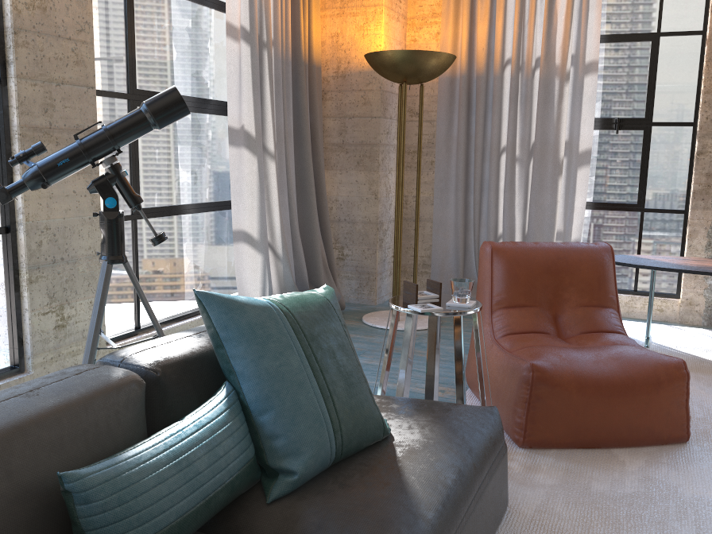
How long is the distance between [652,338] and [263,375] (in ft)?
12.1

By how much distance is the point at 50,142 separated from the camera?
315 centimetres

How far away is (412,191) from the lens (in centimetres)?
585

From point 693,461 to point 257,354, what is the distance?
1.97 meters

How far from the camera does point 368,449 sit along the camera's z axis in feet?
6.08

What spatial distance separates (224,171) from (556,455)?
2.76 m

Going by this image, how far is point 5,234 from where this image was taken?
304cm

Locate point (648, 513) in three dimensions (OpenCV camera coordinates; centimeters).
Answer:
(97, 82, 232)

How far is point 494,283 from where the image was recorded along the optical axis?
337 cm

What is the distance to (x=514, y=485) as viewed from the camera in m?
2.51

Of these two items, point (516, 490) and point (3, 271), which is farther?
point (3, 271)

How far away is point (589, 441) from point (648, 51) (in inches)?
133

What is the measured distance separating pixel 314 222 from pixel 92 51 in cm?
195

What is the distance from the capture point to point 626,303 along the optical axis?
208 inches

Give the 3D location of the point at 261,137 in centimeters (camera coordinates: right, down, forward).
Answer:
(-58, -80, 439)

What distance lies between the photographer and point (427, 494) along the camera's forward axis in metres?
1.68

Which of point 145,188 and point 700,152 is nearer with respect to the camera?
point 145,188

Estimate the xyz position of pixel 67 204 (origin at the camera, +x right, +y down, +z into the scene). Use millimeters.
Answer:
(-1329, -287, 3261)

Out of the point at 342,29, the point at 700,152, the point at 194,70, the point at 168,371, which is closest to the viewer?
the point at 168,371

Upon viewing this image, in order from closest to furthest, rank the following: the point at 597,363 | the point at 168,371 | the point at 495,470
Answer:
the point at 168,371 → the point at 495,470 → the point at 597,363

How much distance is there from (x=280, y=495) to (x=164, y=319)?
2.67 metres

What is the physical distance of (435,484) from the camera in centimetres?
173
